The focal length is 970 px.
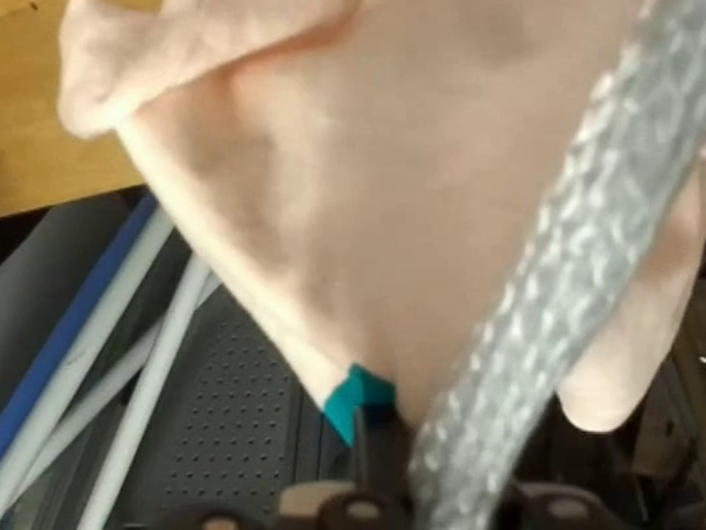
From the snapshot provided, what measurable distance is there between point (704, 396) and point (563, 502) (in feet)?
5.436

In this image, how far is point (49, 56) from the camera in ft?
2.017

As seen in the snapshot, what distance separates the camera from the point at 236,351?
1348 mm

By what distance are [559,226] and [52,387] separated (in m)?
0.991

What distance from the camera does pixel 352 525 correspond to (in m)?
0.123

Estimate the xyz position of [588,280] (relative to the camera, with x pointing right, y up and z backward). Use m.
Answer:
(0.030, -0.002, -0.132)

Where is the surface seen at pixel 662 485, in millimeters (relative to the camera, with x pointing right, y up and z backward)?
(658, -476, -2160)

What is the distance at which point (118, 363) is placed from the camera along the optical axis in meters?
1.374

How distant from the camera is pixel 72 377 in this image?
3.482 ft

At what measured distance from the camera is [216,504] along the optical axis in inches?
46.03

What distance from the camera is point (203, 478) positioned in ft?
3.969

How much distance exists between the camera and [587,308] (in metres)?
0.133

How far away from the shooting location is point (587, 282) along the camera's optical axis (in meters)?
0.132

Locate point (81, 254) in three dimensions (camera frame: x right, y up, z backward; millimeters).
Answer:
(-471, 19, -1652)
